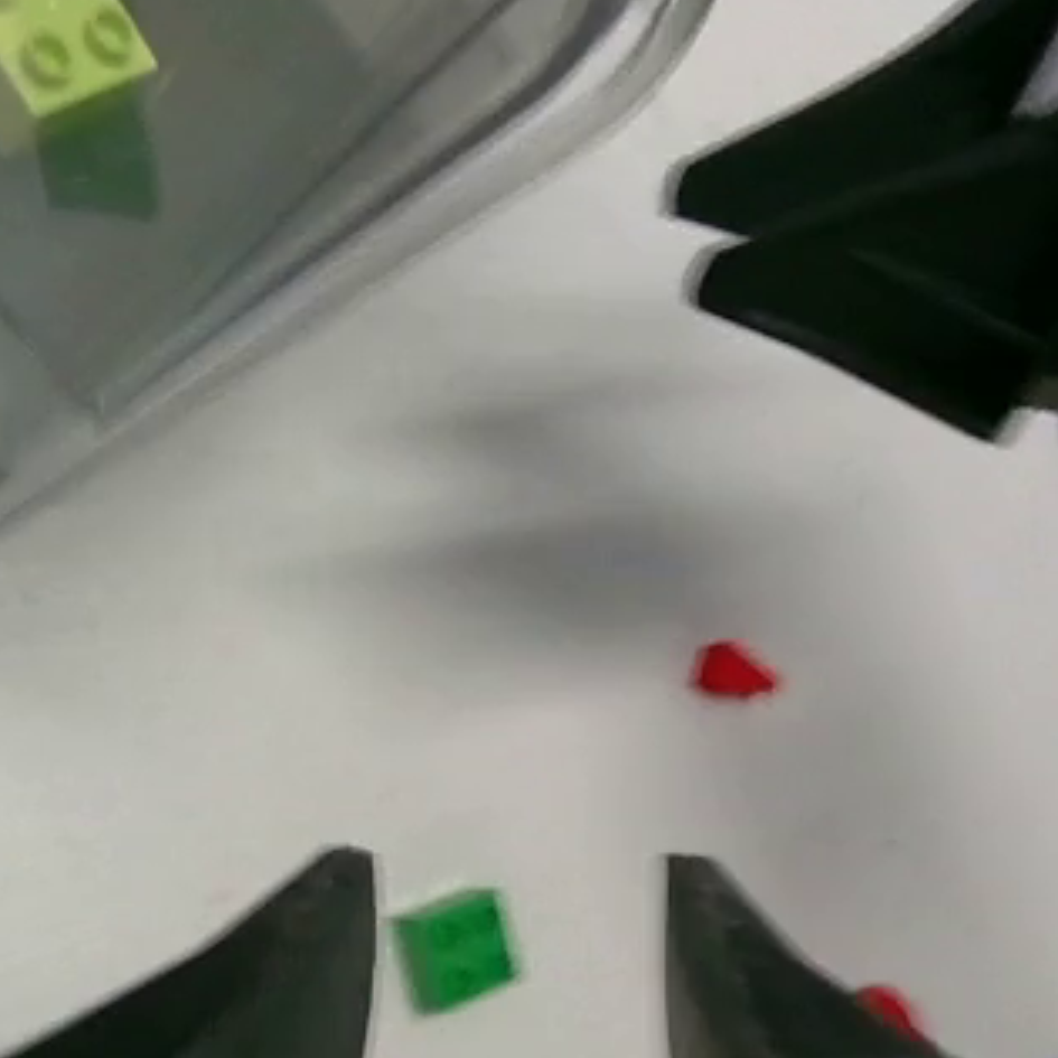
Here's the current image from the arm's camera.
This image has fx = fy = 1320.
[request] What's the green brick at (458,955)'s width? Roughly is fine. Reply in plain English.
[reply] Looks like 0.03 m.
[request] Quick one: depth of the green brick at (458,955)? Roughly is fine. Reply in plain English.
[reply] Its depth is about 0.42 m.
